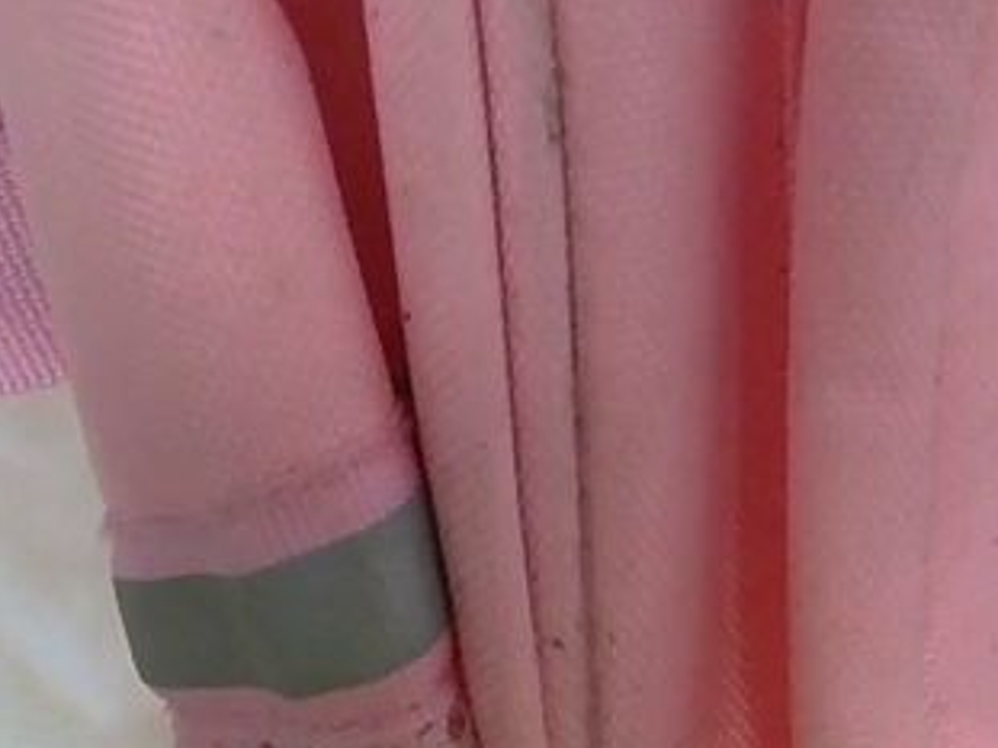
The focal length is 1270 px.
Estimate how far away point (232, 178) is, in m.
0.089
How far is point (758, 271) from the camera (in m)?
0.110
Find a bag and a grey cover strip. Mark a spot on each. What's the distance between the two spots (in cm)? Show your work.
Bag: pixel (868, 219), depth ≈ 10.9 cm
Grey cover strip: pixel (341, 614), depth ≈ 9.4 cm
Gap across the image ≈ 5.4 cm
Depth gap = 10.9 - 9.4 = 1.5 cm
Straight-line distance = sqrt(gap across the image^2 + depth gap^2) = sqrt(5.4^2 + 1.5^2) = 5.6 cm
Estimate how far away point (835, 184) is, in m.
0.109
